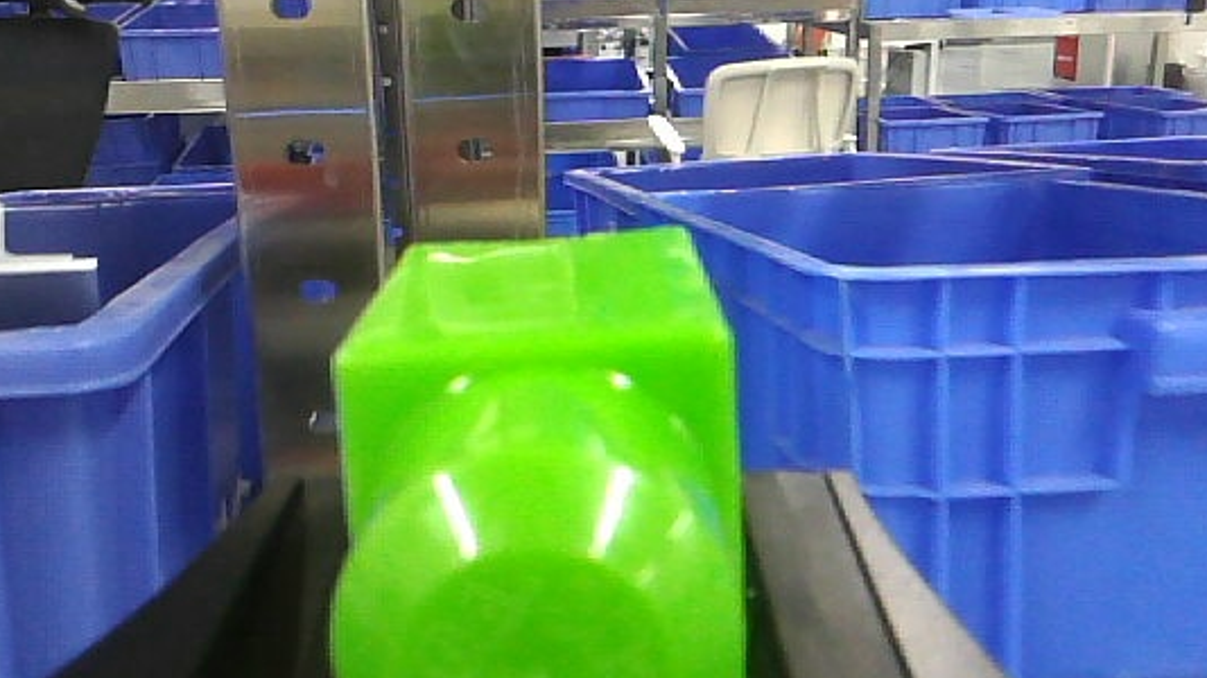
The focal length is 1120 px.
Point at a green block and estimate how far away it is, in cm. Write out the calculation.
Pixel: (539, 394)
Opposite edges: (349, 525), (742, 525)
Apparent size = 742 - 349 = 393 px
True size ≈ 3.1 cm
Depth = focal length · true size / apparent size = 1120 · 3.1 / 393 = 8.8 cm
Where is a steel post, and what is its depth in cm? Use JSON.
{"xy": [444, 77], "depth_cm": 35.8}
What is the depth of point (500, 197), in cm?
37.1
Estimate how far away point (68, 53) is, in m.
2.515
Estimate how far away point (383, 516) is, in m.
0.082
